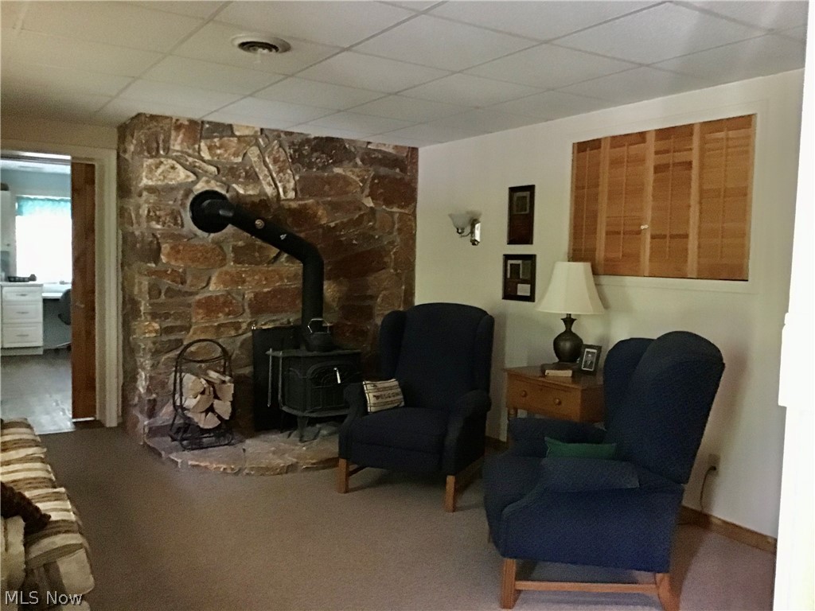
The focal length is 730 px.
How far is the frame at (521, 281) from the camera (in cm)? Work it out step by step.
Edges: (519, 254), (519, 301)
Actual size: about 32.1 cm
Size in pixels = 301 - 254 = 47 px
Distance = focal length * actual size / size in pixels = 730 * 32.1 / 47 = 498.6 cm
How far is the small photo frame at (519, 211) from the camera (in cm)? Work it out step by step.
Edges: (521, 185), (520, 245)
Actual size: about 40.3 cm
Size in pixels = sqrt((521 - 520)^2 + (245 - 185)^2) = 60 px
Distance = focal length * actual size / size in pixels = 730 * 40.3 / 60 = 490.3 cm
